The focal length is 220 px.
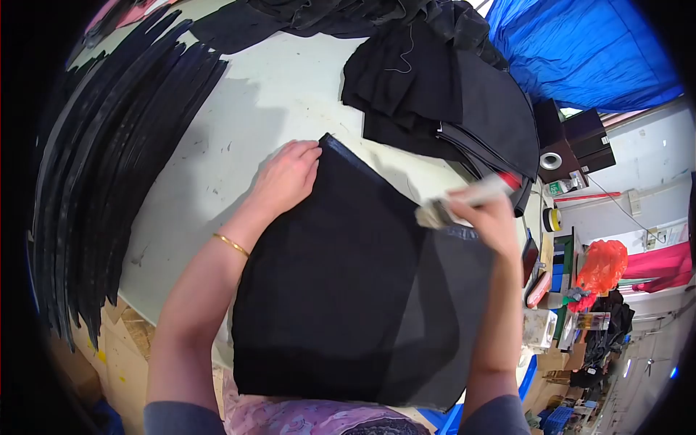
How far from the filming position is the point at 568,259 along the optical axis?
0.604 m

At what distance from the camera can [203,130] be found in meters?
0.293

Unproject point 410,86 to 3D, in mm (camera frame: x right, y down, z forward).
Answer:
(96, -297, 415)

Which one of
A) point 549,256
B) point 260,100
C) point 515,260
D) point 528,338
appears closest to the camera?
point 515,260

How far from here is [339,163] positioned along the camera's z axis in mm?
384

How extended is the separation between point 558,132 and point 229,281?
1001mm

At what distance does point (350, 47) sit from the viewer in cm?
45.3

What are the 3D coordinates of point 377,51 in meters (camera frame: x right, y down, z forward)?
(0.028, -0.442, 0.449)

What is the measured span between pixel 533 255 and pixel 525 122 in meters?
0.430

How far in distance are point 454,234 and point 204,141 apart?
522mm

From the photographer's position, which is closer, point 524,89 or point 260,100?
point 260,100

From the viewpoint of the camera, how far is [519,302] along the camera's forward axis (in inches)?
10.02

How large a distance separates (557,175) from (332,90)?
92.5cm

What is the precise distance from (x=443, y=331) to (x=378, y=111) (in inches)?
18.11

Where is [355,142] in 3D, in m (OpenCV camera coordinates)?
(-0.022, -0.153, 0.410)

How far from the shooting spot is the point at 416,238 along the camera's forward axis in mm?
411

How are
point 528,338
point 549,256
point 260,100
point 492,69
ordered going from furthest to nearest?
point 549,256 > point 492,69 > point 528,338 > point 260,100

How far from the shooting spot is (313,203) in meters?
0.347

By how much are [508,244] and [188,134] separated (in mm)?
542

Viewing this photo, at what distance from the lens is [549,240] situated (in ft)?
2.169

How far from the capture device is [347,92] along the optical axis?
412mm

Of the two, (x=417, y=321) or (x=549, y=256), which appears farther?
(x=549, y=256)

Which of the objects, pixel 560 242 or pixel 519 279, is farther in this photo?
pixel 560 242
